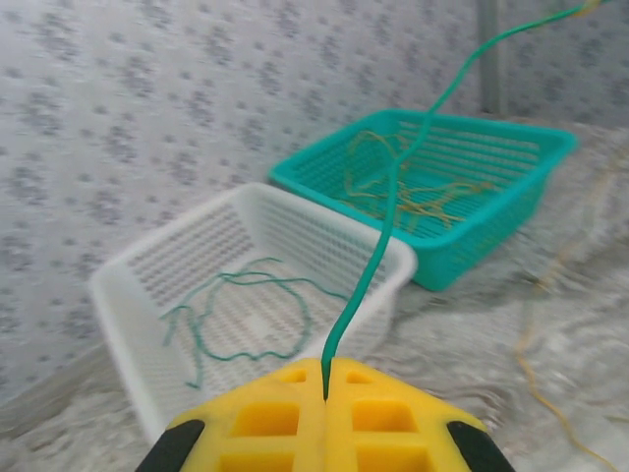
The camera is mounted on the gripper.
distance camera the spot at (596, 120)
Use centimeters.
71.3
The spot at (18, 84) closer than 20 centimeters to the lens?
No.
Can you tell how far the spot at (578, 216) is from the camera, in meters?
0.483
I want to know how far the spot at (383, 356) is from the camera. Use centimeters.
39.7
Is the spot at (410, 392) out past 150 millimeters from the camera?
No.
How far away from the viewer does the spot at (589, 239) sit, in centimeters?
44.8
